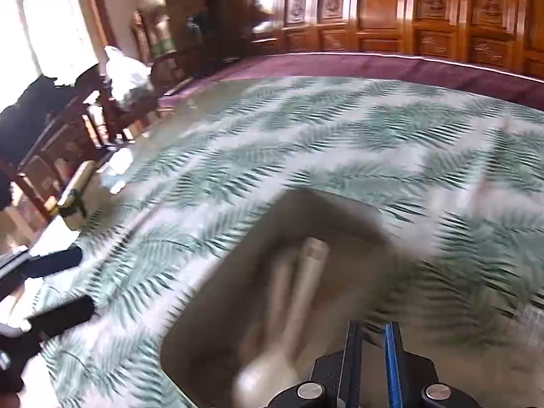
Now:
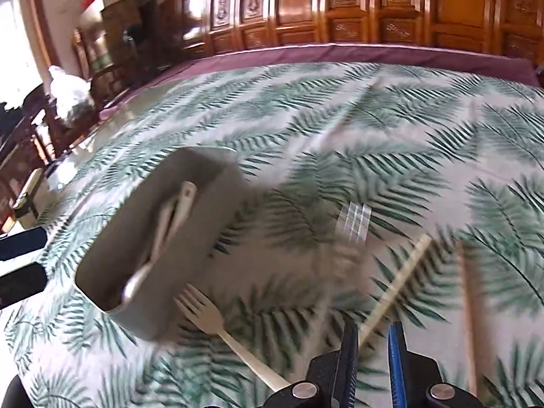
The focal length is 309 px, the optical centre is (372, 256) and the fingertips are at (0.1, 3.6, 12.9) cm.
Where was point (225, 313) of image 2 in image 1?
out of view
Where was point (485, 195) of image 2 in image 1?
out of view
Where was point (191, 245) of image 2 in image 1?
[341, 337]
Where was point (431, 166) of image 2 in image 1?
out of view
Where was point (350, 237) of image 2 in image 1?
[528, 345]
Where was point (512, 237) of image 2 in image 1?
out of view
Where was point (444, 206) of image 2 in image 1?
out of view
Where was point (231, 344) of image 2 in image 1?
out of view
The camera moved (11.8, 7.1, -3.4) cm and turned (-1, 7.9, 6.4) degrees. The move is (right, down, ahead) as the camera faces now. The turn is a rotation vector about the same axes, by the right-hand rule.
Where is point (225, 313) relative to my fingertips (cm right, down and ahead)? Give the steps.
Match in image 1: out of view, so can't triangulate
Depth by eye ≈ 23.7 cm
Right of the camera ≈ -12.4 cm
Down from the camera ≈ 4.8 cm
Offset = (right, down, depth) − fingertips = (-12.4, 4.8, 23.7) − (0.1, 3.6, 12.9) = (-12.5, 1.2, 10.8) cm
Is that point where the fingertips would close? no
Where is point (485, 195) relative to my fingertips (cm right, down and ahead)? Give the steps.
Match in image 1: out of view, so can't triangulate
Depth by eye ≈ 30.4 cm
Right of the camera ≈ 11.8 cm
Down from the camera ≈ -6.3 cm
Offset = (right, down, depth) − fingertips = (11.8, -6.3, 30.4) − (0.1, 3.6, 12.9) = (11.7, -9.9, 17.5) cm
Is that point where the fingertips would close? no
